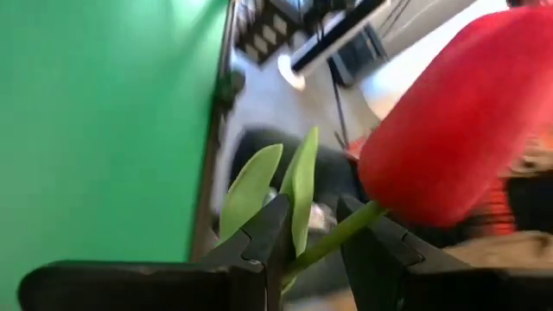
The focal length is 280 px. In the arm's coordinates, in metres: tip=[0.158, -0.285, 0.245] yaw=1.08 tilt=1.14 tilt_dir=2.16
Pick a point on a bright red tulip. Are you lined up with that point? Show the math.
Bright red tulip: at (449, 130)
Going straight down, the gripper lands at: (96, 285)
Error right in the image ≈ -0.015 m, after correcting for the viewing angle (in raw pixels, the point is right of the landing spot)
Error up in the image ≈ -0.004 m
Image right, in the arm's axes = (cos(yaw), sin(yaw)) = (cos(1.08), sin(1.08)) = (0.471, 0.882)
Image up, in the arm's axes = (-sin(yaw), cos(yaw)) = (-0.882, 0.471)
Move = error right * image right + error up * image up = -0.015 * (0.471, 0.882) + (-0.004) * (-0.882, 0.471) = (-0.004, -0.015) m
Goal = tip + move = (0.158, -0.285) + (-0.004, -0.015) = (0.154, -0.300) m
Distance to move = sqrt((-0.004)^2 + (-0.015)^2) = 0.016 m
Lined up (within 0.02 m)? 0.016 < 0.02, so yes
